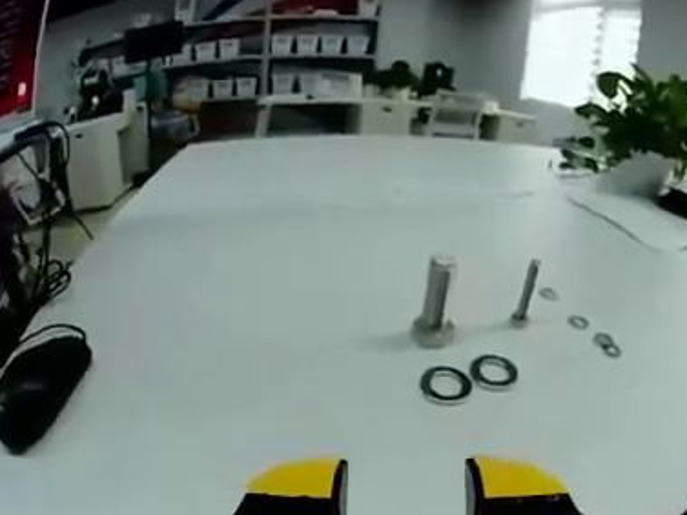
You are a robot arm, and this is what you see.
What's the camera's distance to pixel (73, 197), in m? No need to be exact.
About 2.8 m from the camera.
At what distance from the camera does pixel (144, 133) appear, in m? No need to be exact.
The depth is 3.4 m.
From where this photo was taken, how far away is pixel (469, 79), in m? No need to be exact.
5.0 m.
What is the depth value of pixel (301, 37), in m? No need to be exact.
I'd estimate 4.5 m.
